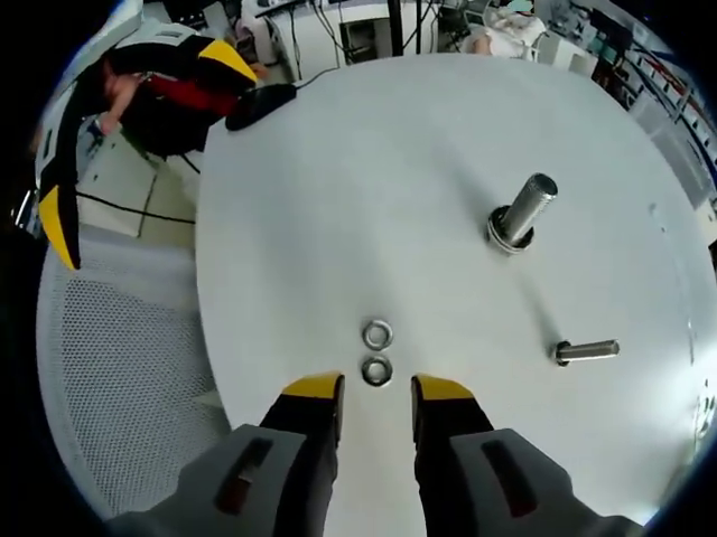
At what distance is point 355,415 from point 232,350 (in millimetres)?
103

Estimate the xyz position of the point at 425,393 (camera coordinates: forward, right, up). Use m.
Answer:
(0.084, 0.023, -0.047)

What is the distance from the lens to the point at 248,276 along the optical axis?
173 millimetres

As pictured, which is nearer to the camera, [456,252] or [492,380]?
[492,380]

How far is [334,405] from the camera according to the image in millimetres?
77

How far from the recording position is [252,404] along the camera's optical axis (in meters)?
0.139

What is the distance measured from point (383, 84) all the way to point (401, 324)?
30.9 centimetres

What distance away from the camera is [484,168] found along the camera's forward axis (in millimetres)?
183

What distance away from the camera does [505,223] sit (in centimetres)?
13.4

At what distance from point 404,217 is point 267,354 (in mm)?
142

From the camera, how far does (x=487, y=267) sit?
0.502 feet

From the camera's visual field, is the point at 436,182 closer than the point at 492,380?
No

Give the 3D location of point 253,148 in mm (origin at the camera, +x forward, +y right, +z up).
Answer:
(230, -134, 149)

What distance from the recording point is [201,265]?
0.605ft

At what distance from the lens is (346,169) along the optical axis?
0.644 ft

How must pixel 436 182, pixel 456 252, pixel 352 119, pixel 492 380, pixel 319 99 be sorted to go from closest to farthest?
pixel 492 380 < pixel 456 252 < pixel 436 182 < pixel 352 119 < pixel 319 99

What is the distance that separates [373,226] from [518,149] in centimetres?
18.3

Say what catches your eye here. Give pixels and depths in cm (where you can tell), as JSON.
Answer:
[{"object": "large upright bolt", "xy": [521, 213], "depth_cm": 11.6}, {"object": "small upright bolt", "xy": [586, 351]}]
